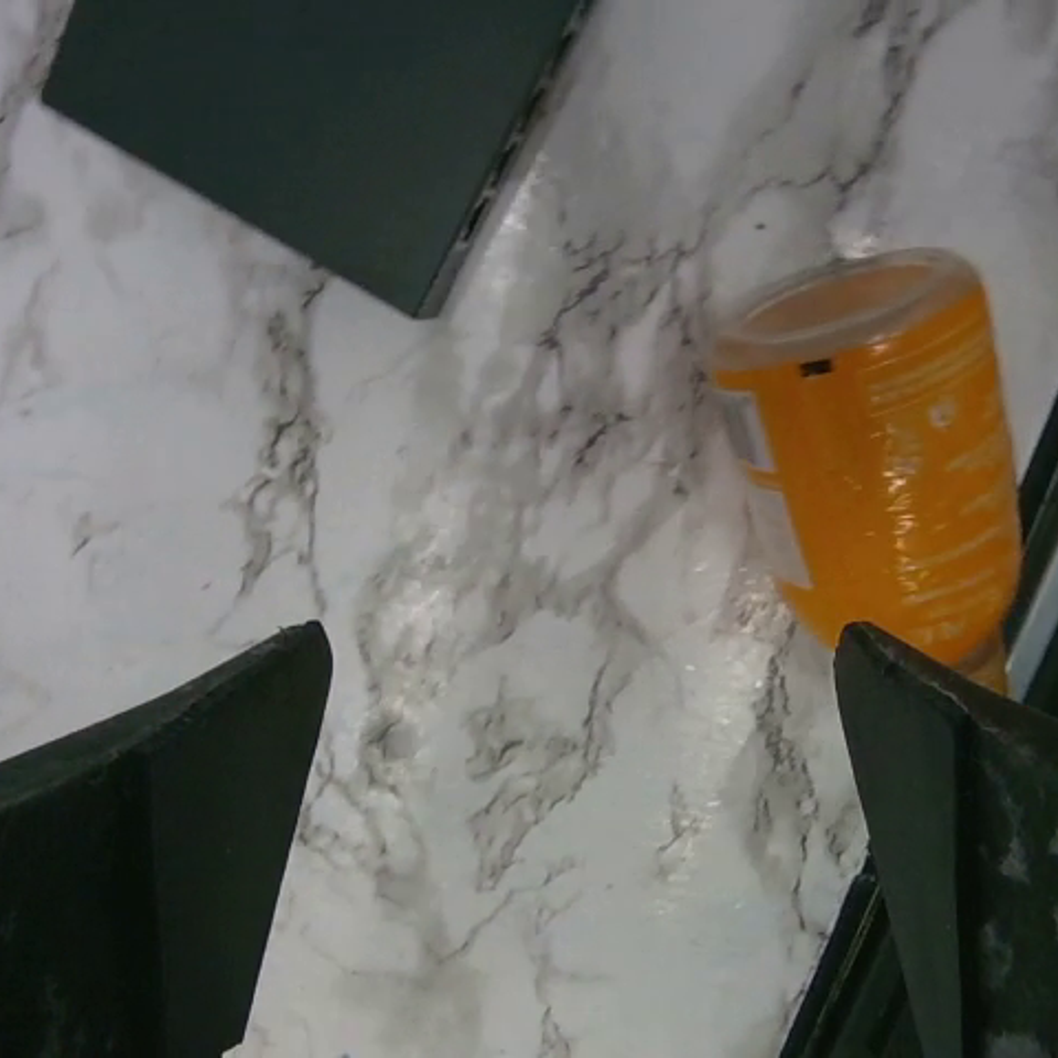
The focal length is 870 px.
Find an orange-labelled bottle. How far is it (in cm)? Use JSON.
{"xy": [858, 384], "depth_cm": 17.1}
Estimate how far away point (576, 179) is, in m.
0.223
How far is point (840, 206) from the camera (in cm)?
22.4
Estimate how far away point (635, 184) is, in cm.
22.3
